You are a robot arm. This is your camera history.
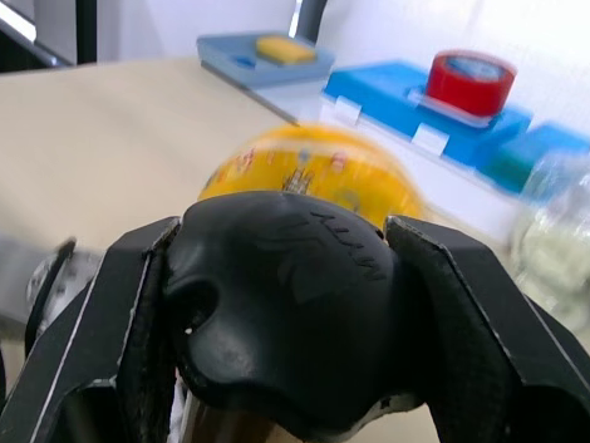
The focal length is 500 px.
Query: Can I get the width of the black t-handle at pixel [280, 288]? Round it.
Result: Approximately 4 centimeters.
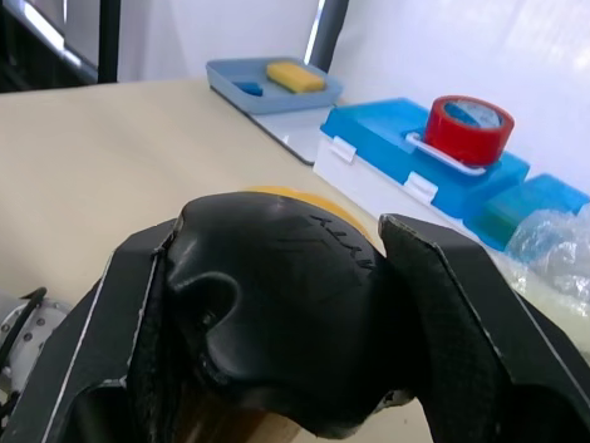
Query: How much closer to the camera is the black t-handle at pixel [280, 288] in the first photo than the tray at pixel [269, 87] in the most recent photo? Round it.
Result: 80 centimeters.
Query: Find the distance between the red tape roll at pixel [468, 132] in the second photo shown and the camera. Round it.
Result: Approximately 56 centimeters.
